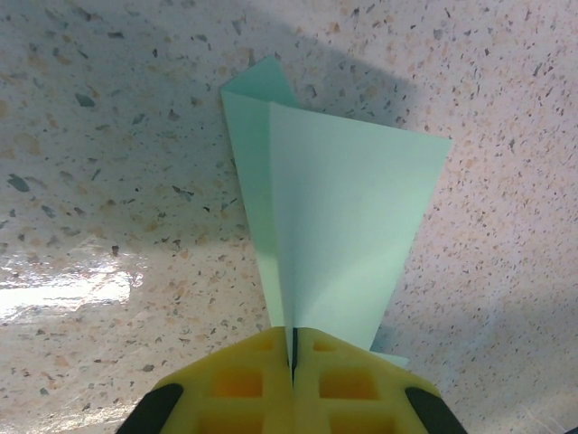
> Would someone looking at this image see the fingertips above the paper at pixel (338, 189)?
no
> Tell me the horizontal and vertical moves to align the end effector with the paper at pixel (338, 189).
right 14 millimeters, then up 30 millimeters
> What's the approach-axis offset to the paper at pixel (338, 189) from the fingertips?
~36 millimeters
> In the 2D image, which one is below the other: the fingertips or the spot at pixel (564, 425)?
the spot at pixel (564, 425)
